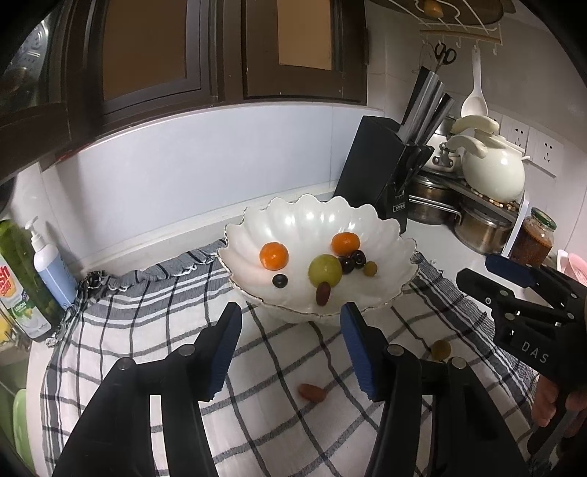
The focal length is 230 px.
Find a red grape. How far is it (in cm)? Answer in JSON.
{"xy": [323, 294], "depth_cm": 28.3}
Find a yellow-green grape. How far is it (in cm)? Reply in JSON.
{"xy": [440, 349], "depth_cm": 20.9}
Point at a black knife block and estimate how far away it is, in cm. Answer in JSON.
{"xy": [377, 176], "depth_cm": 36.7}
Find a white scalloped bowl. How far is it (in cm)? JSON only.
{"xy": [385, 235], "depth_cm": 35.7}
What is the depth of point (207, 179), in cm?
37.4
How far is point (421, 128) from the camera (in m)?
0.29
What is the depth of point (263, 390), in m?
0.20
